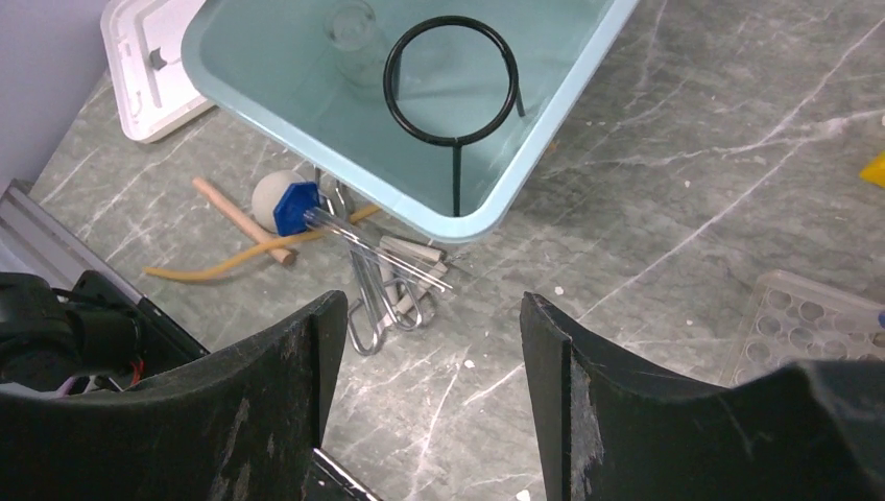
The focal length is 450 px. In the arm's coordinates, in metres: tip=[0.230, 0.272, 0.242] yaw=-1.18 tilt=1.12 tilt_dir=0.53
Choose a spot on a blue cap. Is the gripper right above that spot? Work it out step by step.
Blue cap: pixel (300, 200)
Where the gripper would land: (522, 334)
Error right in the image ≈ -0.188 m
Error up in the image ≈ 0.118 m
Image right, in the arm's axes = (cos(yaw), sin(yaw)) = (cos(-1.18), sin(-1.18)) = (0.381, -0.925)
Image up, in the arm's axes = (-sin(yaw), cos(yaw)) = (0.925, 0.381)
Move = error right × image right + error up × image up = -0.188 × (0.381, -0.925) + 0.118 × (0.925, 0.381) = (0.038, 0.219) m
Target = tip + move = (0.230, 0.272) + (0.038, 0.219) = (0.268, 0.491) m
Length of the move = √(0.038² + 0.219²) = 0.222 m
Lined up (within 0.02 m)? 0.222 ≥ 0.02, so no
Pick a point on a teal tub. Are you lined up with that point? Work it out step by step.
Teal tub: pixel (262, 56)
Where the gripper would land: (522, 334)
Error right in the image ≈ -0.141 m
Error up in the image ≈ 0.170 m
Image right, in the arm's axes = (cos(yaw), sin(yaw)) = (cos(-1.18), sin(-1.18)) = (0.381, -0.925)
Image up, in the arm's axes = (-sin(yaw), cos(yaw)) = (0.925, 0.381)
Move = error right × image right + error up × image up = -0.141 × (0.381, -0.925) + 0.170 × (0.925, 0.381) = (0.104, 0.195) m
Target = tip + move = (0.230, 0.272) + (0.104, 0.195) = (0.334, 0.467) m
Length of the move = √(0.104² + 0.195²) = 0.221 m
Lined up (within 0.02 m)? 0.221 ≥ 0.02, so no
